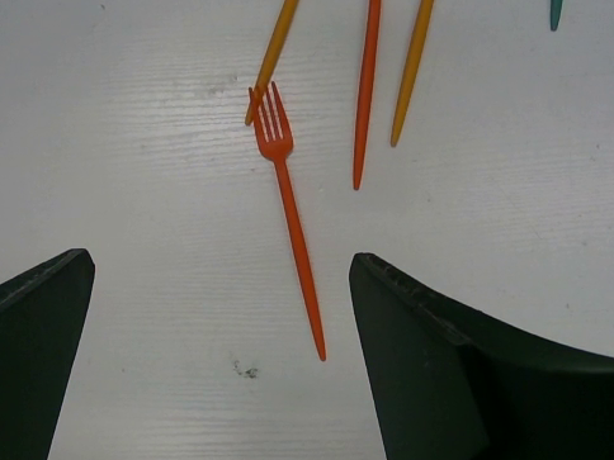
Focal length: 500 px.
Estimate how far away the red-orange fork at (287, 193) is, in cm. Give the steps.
Actual span ≈ 15.9 cm
Opposite edges: (263, 95), (324, 337)
Span in the image = √((324 - 263)² + (337 - 95)²) = 250 px
Distance from the camera = focal length · actual span / span in the image = 500 · 15.9 / 250 = 31.8 cm
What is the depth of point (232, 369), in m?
0.314
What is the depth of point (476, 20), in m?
0.312
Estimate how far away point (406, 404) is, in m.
0.102
